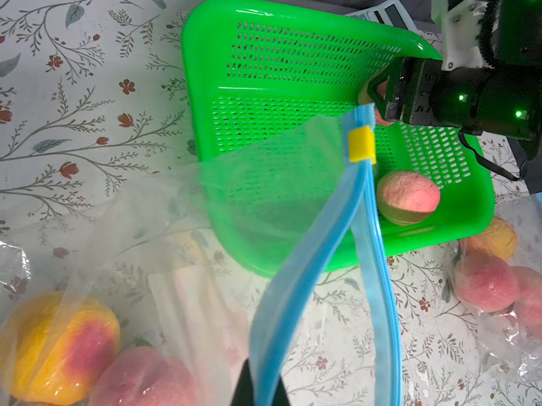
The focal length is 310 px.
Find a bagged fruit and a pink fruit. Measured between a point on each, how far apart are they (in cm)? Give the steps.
Bagged fruit: pixel (512, 274), depth ≈ 41.3 cm
Pink fruit: pixel (488, 288), depth ≈ 40.1 cm
Offset across the image ≈ 4.3 cm
Depth offset = 41.3 − 40.1 = 1.2 cm
Straight-line distance = √(offset across the image² + depth offset²) = √(4.3² + 1.2²) = 4.5 cm
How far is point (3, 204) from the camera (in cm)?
26.8
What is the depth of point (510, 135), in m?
0.264
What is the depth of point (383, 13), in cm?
52.6
